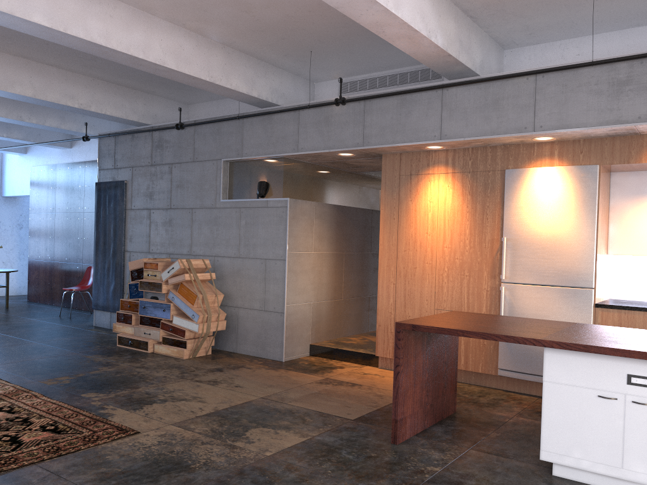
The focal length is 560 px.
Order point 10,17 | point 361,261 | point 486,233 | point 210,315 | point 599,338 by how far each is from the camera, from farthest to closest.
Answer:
point 361,261 → point 210,315 → point 486,233 → point 10,17 → point 599,338

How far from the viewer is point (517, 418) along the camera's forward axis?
5.18 meters

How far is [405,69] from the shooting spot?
24.6 ft

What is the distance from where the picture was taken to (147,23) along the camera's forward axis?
5.99m

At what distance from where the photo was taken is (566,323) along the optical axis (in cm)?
464

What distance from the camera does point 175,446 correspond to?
419cm

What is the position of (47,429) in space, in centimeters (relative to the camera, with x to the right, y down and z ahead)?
(-238, 139, 444)

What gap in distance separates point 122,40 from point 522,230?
15.2 feet

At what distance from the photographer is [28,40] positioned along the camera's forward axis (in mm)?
6950

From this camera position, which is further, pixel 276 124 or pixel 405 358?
pixel 276 124

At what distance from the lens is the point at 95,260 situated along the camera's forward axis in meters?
9.70

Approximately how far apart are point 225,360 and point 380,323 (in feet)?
6.80

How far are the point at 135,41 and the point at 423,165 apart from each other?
346cm

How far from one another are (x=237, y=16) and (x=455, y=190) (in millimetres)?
3076

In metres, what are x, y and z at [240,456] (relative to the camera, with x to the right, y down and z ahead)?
(-0.77, 1.46, 4.04)

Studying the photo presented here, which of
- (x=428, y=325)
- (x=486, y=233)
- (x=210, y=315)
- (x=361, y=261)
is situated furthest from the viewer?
(x=361, y=261)

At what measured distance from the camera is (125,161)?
9.30 meters

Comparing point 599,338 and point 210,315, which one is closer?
point 599,338

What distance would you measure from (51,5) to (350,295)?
5284mm

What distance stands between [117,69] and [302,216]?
3479 mm

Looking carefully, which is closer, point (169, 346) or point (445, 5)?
point (445, 5)

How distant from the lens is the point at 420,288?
6.75 metres

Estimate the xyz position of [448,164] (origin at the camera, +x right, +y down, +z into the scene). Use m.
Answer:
(1.19, -1.06, 6.55)
